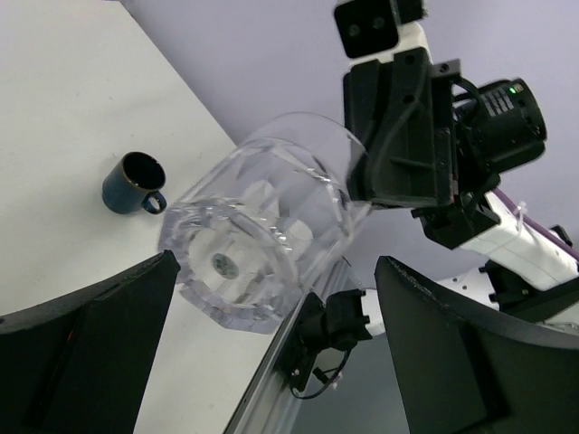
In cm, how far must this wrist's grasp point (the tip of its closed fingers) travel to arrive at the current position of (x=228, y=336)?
44.1

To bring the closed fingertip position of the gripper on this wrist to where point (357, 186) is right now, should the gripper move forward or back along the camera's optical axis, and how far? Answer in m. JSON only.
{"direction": "forward", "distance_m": 0.018}

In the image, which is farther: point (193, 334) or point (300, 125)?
point (193, 334)

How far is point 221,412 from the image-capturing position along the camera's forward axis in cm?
48.5

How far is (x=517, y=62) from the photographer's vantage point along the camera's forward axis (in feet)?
1.95

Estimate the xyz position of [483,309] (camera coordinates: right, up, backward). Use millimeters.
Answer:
(50, -23, -90)

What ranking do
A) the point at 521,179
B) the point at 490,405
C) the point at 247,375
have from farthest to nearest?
the point at 521,179, the point at 247,375, the point at 490,405

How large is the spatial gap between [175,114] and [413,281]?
68.0 centimetres

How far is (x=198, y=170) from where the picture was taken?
672 millimetres

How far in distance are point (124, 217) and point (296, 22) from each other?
48.3 cm

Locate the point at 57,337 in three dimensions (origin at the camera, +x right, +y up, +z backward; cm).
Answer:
(-4.9, -2.5, -7.4)

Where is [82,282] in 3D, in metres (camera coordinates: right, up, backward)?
(-0.253, -0.078, -0.432)

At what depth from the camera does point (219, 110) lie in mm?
822

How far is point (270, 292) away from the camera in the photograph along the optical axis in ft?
0.44

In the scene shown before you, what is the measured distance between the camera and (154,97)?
0.68 meters

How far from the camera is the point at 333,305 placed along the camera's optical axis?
1.957 ft

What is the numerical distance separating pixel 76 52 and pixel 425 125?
613 mm

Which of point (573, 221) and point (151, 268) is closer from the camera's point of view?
point (151, 268)

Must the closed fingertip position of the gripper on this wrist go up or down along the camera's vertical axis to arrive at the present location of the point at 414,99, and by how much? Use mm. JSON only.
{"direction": "up", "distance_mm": 87}

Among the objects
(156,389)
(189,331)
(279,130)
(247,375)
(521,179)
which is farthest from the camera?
(521,179)

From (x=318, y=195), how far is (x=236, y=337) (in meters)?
0.47

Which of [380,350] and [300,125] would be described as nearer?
[300,125]

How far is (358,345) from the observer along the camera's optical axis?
0.79m

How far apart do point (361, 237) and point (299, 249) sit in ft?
2.45

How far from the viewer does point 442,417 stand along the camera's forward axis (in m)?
0.09

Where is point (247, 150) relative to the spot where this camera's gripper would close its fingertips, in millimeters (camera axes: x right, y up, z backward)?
(-12, 48, -9)

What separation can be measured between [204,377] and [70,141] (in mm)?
387
